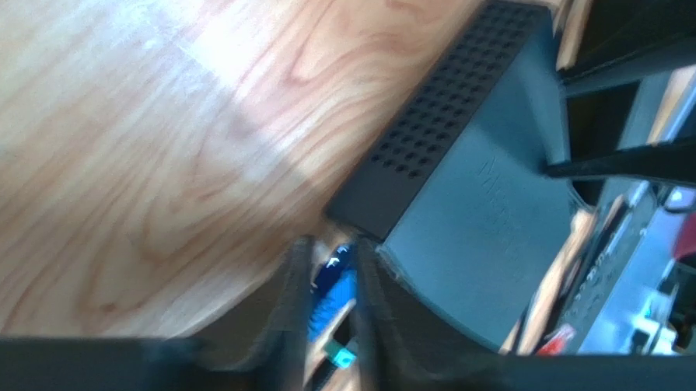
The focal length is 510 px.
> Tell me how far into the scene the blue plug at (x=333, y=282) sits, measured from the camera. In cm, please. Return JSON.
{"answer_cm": 14.8}
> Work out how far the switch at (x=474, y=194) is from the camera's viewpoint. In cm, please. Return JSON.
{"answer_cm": 17.3}
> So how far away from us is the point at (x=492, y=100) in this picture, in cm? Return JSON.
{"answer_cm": 15.9}
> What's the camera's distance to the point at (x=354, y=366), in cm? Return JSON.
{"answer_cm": 21.0}
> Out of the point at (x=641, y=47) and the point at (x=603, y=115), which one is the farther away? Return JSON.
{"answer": "point at (x=603, y=115)"}
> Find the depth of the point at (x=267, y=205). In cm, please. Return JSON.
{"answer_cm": 13.9}
